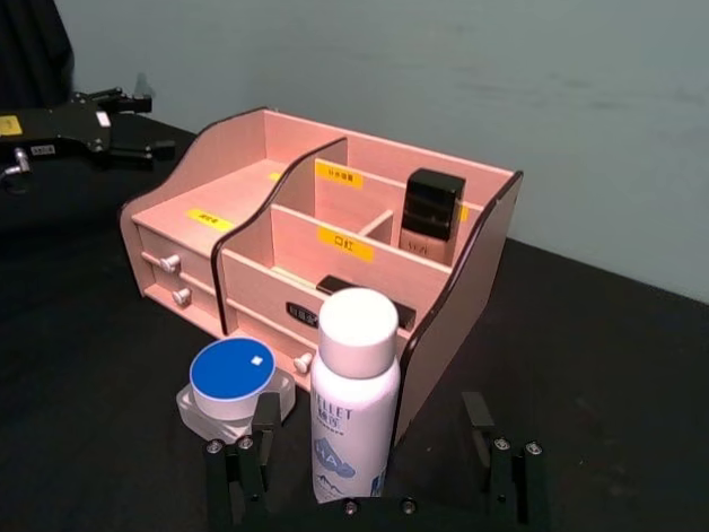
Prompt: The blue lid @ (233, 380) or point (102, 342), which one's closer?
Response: the blue lid @ (233, 380)

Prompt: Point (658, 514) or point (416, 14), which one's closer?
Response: point (658, 514)

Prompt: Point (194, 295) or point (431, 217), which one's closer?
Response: point (431, 217)

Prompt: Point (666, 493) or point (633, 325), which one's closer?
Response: point (666, 493)

